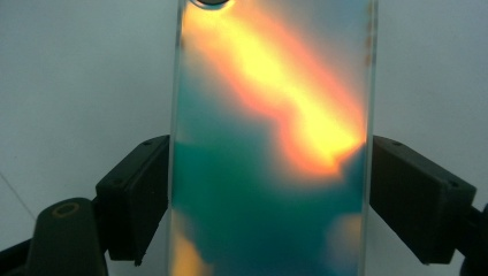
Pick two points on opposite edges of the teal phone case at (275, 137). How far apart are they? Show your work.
Real span ~ 6.4 cm
Opposite edges: (173, 136), (369, 139)
Apparent span = sqrt((369 - 173)**2 + (139 - 136)**2) = 196 px
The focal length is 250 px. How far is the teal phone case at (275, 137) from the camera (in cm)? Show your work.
Depth = focal length * real span / apparent span = 250 * 6.4 / 196 = 8.2 cm
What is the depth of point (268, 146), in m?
0.080
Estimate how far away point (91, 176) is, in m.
0.119
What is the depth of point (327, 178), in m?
0.080
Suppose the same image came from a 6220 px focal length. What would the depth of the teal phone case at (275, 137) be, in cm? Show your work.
Depth = focal length * real span / apparent span = 6220 * 6.4 / 196 = 203.1 cm
